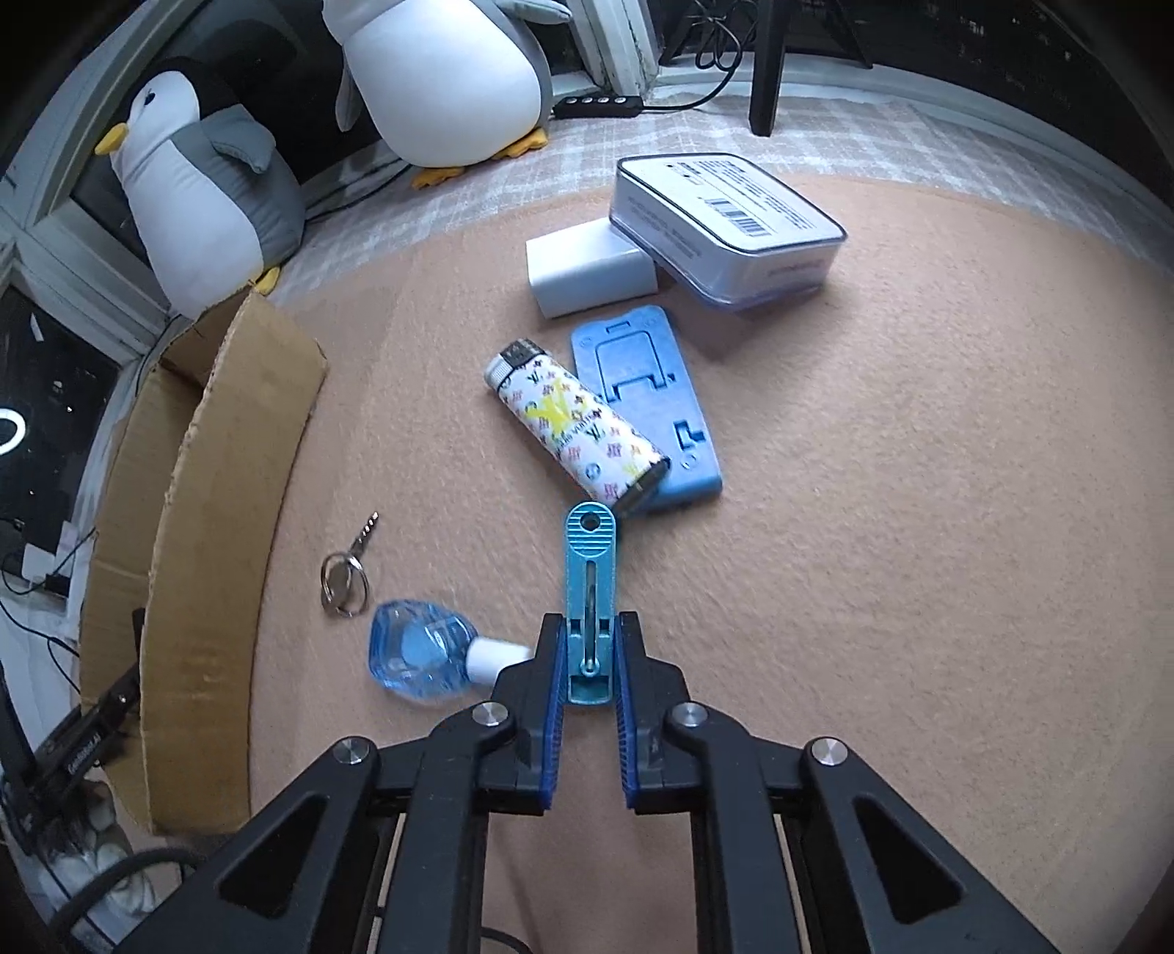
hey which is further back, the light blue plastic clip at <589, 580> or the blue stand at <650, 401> blue stand
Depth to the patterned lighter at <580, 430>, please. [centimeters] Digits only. 13.1
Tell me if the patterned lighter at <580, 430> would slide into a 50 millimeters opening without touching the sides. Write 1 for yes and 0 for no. 1
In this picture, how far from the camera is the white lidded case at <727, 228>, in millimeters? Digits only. 115
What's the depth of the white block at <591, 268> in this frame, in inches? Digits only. 5.9
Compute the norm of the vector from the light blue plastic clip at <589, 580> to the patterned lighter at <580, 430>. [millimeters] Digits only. 45
